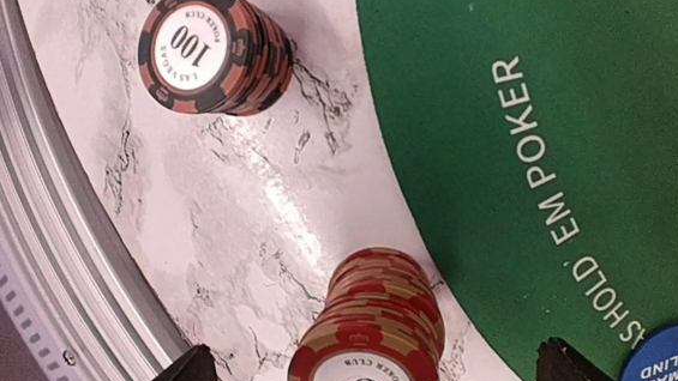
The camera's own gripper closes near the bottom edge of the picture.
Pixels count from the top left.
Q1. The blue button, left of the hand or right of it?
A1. Right.

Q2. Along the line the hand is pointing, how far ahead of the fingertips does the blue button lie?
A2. 2.3 centimetres.

